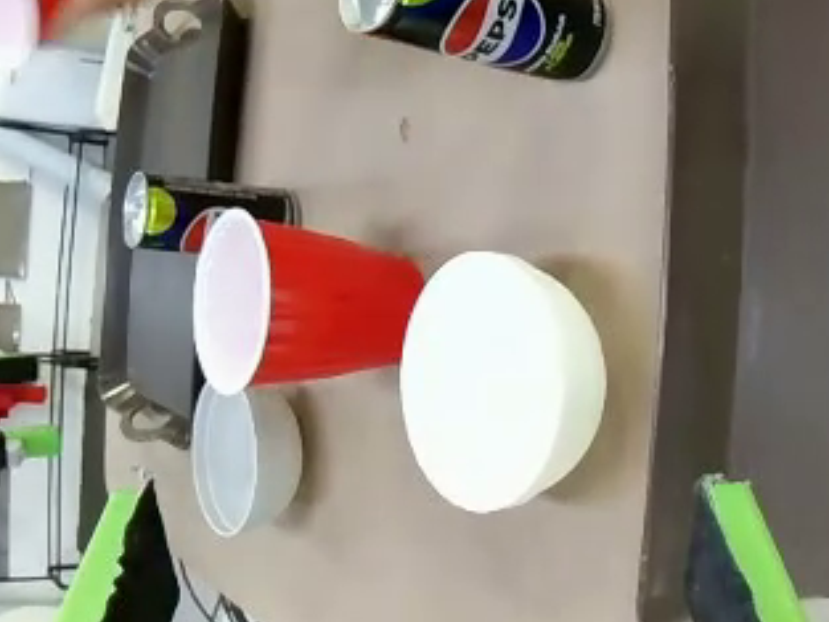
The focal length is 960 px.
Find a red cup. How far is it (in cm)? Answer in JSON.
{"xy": [292, 303], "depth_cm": 46.5}
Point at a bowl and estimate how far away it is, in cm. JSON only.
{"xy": [239, 485], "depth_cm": 62.2}
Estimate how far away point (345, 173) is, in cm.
62.2
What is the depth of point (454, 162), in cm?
51.8
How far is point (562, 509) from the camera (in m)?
0.423
